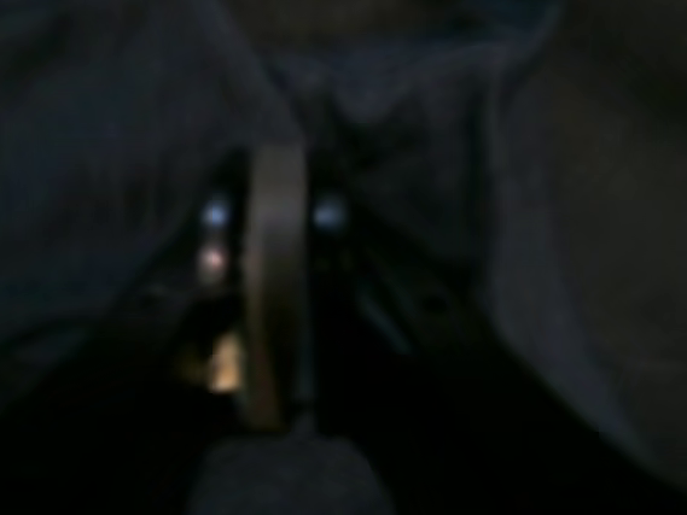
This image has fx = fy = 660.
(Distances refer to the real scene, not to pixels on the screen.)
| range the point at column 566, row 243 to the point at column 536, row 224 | 0.010 m |
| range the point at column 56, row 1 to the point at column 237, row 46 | 0.052 m |
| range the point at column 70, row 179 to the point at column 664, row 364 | 0.170 m |
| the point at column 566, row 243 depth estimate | 0.185 m |
